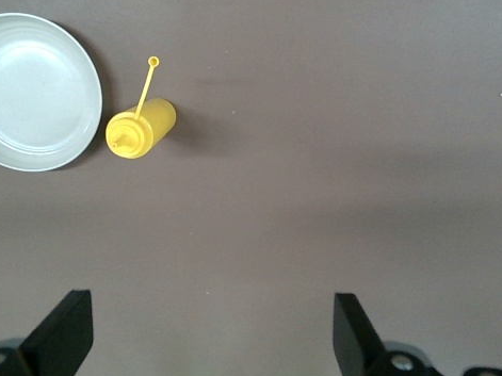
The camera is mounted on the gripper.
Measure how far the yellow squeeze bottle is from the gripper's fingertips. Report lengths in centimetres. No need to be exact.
26
